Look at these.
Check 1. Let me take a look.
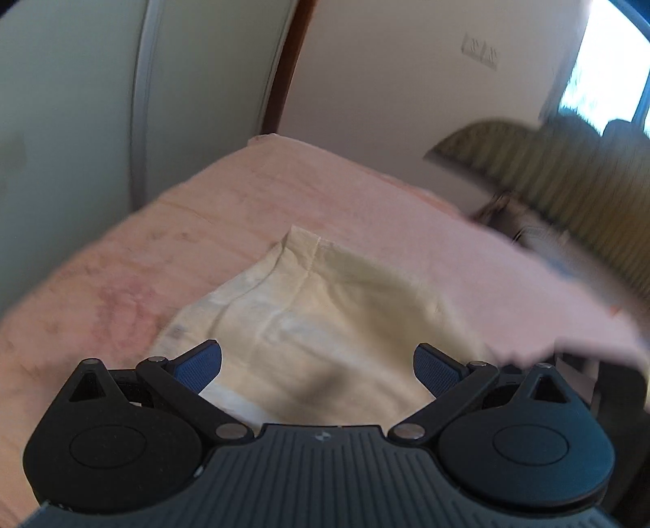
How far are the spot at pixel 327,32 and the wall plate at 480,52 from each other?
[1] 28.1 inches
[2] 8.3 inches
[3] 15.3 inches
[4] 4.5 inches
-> 1
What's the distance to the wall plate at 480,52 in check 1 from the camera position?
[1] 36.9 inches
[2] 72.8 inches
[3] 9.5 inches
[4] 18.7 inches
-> 1
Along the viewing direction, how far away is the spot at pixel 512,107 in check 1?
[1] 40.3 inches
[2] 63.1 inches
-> 1
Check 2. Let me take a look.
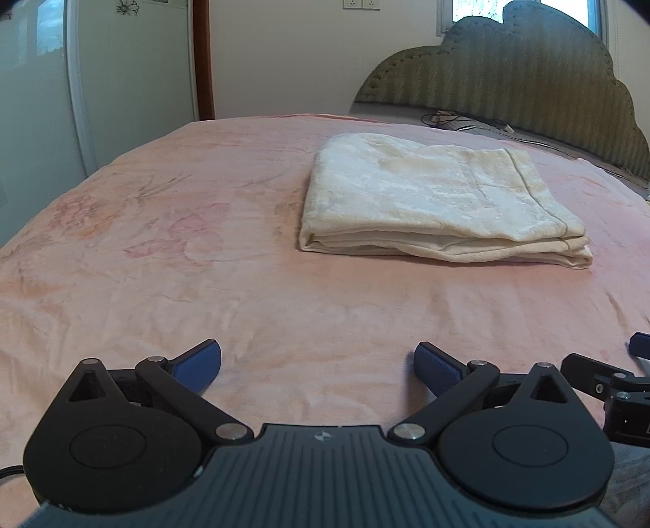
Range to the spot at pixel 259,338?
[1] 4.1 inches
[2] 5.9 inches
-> 2
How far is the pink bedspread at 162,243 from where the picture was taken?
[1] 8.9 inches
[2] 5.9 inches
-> 1
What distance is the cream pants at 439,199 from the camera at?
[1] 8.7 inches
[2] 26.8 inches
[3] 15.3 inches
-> 1
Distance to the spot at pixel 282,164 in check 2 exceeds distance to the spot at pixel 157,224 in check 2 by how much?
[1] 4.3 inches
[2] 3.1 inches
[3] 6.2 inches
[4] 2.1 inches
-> 1
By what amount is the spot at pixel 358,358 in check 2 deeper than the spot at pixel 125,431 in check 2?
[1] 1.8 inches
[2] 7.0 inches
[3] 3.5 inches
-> 3
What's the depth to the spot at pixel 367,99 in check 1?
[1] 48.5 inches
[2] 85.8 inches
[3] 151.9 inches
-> 1
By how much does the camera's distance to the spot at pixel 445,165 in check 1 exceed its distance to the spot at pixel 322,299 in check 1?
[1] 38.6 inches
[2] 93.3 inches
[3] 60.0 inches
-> 1
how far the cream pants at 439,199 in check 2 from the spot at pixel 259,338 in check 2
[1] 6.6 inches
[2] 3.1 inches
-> 1
